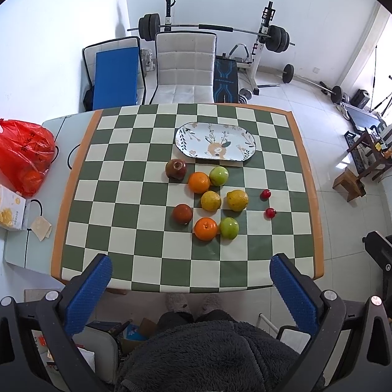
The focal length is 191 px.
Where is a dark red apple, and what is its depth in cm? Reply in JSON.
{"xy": [176, 170], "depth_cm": 54.7}
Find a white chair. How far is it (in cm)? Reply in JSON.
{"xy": [184, 68], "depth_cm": 110.7}
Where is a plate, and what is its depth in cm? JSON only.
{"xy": [215, 140], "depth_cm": 64.8}
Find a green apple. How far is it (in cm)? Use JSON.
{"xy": [219, 175], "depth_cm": 54.9}
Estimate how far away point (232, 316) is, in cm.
104.8
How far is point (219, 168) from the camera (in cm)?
55.8
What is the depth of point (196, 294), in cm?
109.2
